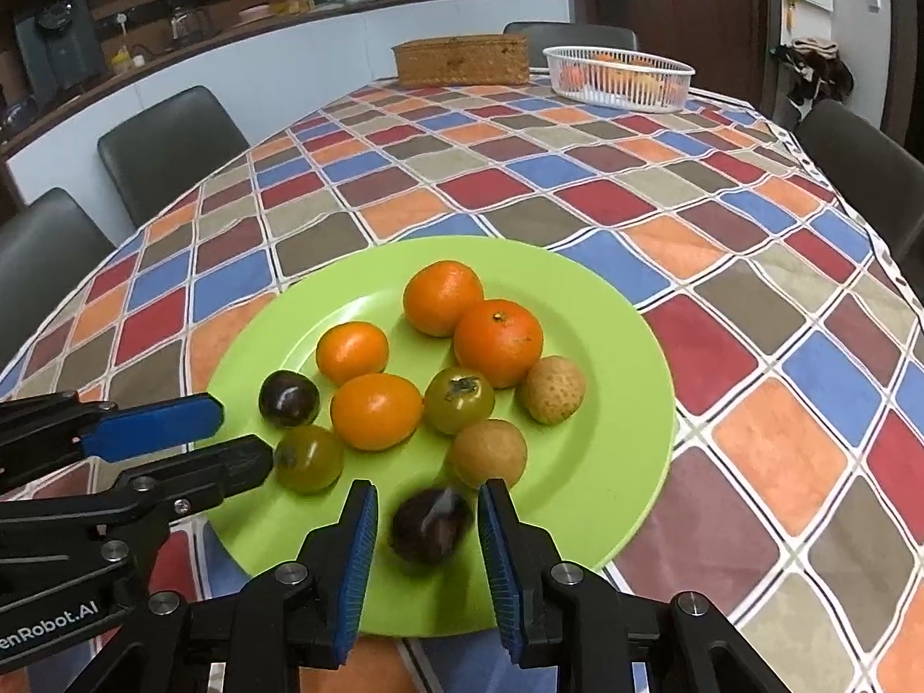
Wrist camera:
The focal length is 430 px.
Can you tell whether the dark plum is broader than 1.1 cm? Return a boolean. true
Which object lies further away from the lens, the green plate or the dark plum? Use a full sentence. For the green plate versus the dark plum, the deeper object is the green plate.
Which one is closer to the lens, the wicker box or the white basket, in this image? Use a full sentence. Comparing the wicker box with the white basket, the nearer to the camera is the white basket.
